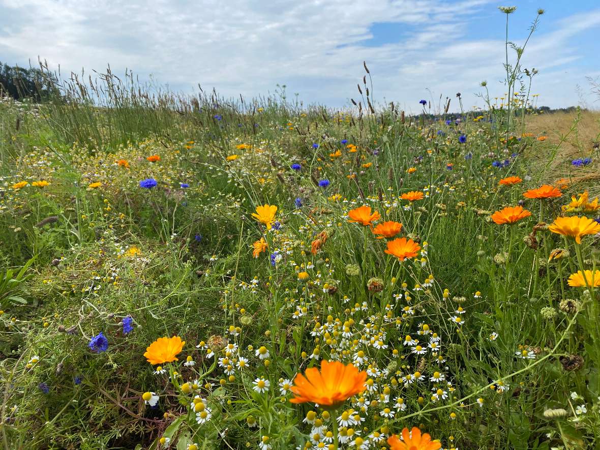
<question>Check the length of the open orange bloom facing camera near 328,384. (Unit: inches) A rough figure will do. Answer in a sentence.</question>
<answer>The length of the open orange bloom facing camera near 328,384 is about 2 inches.</answer>
<question>Give me the depth of the open orange bloom facing camera near 328,384. (Unit: inches) A rough figure will do. Answer in a sentence.</question>
<answer>The photo places the open orange bloom facing camera near 328,384 at a depth of 13 inches.</answer>
